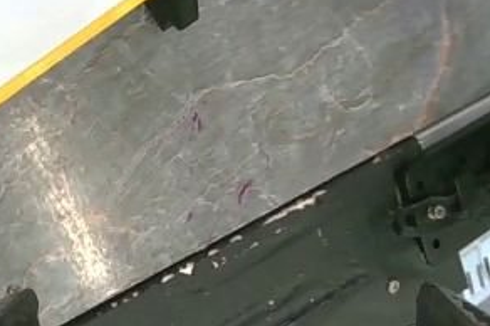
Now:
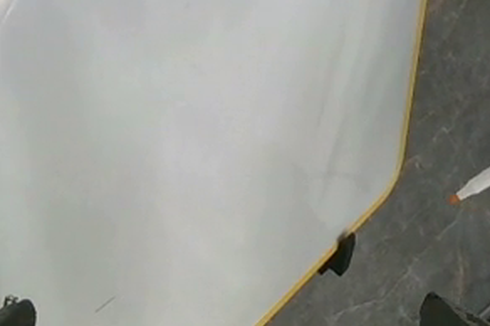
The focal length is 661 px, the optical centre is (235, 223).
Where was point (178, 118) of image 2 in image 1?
out of view
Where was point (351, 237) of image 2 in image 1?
out of view
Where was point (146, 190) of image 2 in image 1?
out of view
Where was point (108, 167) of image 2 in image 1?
out of view
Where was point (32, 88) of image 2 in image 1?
out of view
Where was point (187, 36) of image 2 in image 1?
out of view
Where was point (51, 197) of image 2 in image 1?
out of view
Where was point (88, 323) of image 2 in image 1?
out of view
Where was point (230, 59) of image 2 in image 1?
out of view
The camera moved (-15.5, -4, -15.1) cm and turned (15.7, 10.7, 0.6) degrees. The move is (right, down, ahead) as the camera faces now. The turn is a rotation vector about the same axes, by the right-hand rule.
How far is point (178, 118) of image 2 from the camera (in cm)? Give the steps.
Same point in image 1: out of view, so can't triangulate
Depth ~ 25.9 cm
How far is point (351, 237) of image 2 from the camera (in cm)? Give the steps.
Same point in image 1: out of view, so can't triangulate
Depth ~ 44.5 cm
